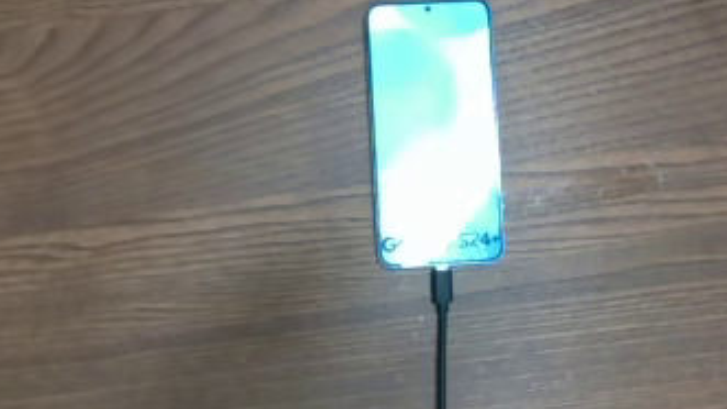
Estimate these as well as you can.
depth reading for the surface at 510,29	0.443 m.
the phone at 438,135 depth value	0.430 m.
the surface at 306,317 depth	0.429 m.
range to the surface at 547,214	0.434 m.
